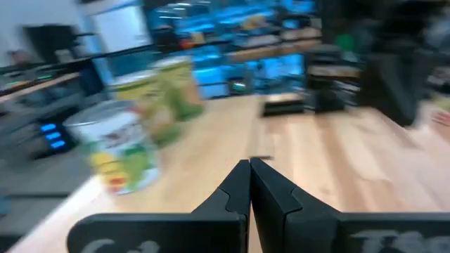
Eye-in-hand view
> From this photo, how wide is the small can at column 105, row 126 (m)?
about 0.060 m
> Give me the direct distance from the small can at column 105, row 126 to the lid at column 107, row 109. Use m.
about 0.037 m
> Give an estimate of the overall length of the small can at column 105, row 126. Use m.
about 0.103 m
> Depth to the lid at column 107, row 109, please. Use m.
about 0.243 m
